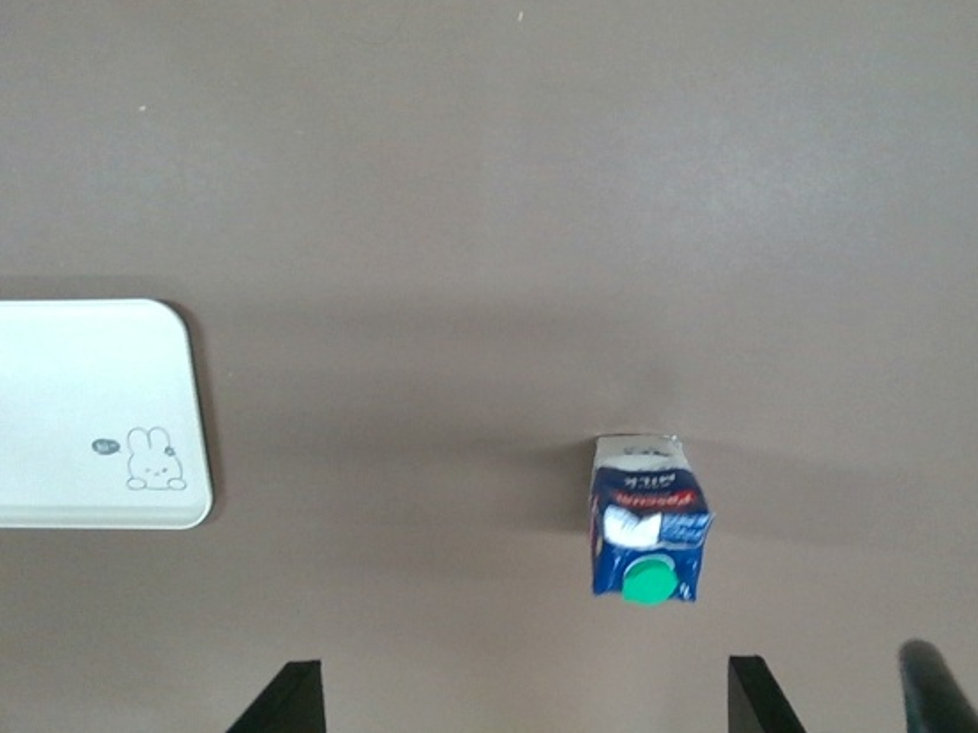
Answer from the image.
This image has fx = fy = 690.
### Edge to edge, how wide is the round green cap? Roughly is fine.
The round green cap has a width of 34 millimeters.

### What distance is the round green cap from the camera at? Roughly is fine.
From where the picture was taken, the round green cap is about 435 millimeters away.

